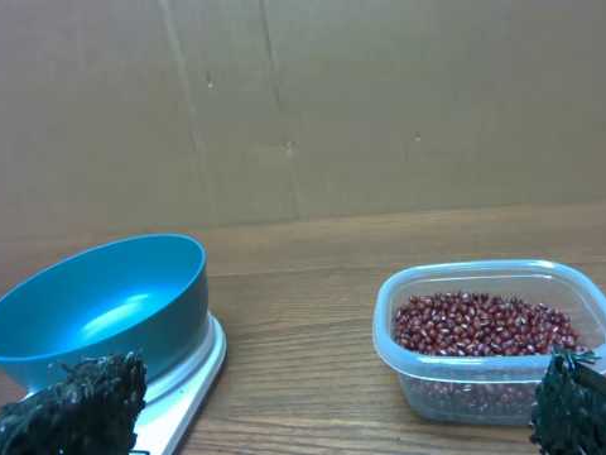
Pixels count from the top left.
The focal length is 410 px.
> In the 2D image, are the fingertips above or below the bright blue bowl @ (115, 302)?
The fingertips appear below the bright blue bowl @ (115, 302) in the 2D image.
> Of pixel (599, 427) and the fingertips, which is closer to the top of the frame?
The fingertips are closer to the top edge than pixel (599, 427).
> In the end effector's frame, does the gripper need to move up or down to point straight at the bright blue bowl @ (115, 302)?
The gripper should go down.
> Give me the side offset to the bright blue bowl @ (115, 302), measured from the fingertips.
22.7 cm to the left, roughly.
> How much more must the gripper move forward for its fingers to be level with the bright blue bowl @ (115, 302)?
25.7 cm in the pointing direction.
